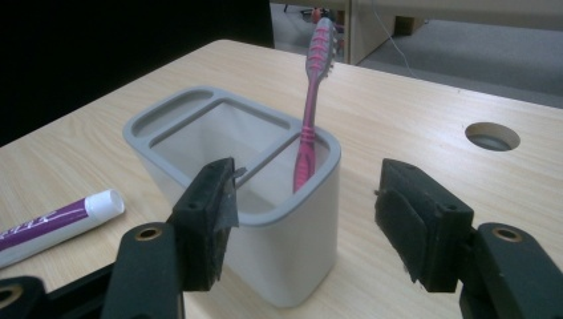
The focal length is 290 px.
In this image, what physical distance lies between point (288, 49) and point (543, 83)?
1490mm

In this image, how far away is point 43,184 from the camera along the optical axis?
13.85 inches

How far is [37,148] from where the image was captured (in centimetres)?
41.1

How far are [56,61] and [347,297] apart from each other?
0.80 metres

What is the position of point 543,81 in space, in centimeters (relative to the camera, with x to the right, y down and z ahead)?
(133.8, -39.4, 146.1)

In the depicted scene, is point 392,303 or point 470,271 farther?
point 392,303

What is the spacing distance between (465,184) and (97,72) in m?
0.84

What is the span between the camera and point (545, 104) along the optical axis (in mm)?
1332

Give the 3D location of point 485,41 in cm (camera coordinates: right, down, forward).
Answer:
(132.0, -75.8, 185.0)

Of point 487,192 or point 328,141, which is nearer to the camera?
point 328,141

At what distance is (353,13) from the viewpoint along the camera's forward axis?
1.57m

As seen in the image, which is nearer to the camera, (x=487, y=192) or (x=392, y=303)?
(x=392, y=303)

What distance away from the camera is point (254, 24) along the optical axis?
44.13 inches

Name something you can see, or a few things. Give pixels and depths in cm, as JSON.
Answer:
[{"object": "pink toothbrush", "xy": [311, 100], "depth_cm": 17.4}]

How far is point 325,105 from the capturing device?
15.49 inches

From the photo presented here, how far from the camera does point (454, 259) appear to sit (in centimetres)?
7.1

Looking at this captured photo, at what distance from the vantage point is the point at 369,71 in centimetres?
45.0

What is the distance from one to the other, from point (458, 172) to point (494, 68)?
1.76 meters
